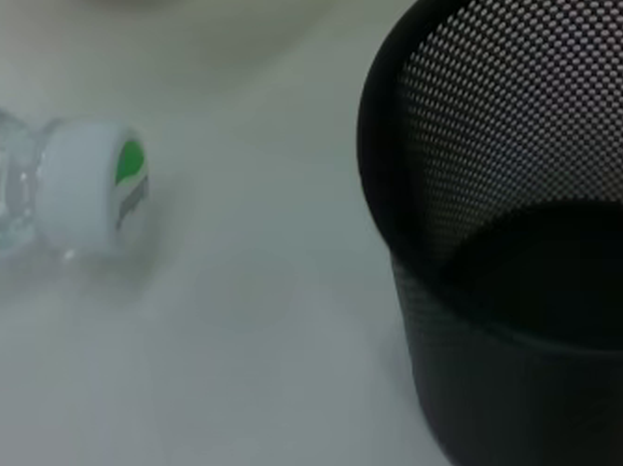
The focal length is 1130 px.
the bottle cap depth estimate:
26 cm
the bottle cap span across:
3 cm
range the pen holder located at (622, 222) to the bottle cap located at (90, 183):
13 cm
camera range to the pen holder:
28 cm
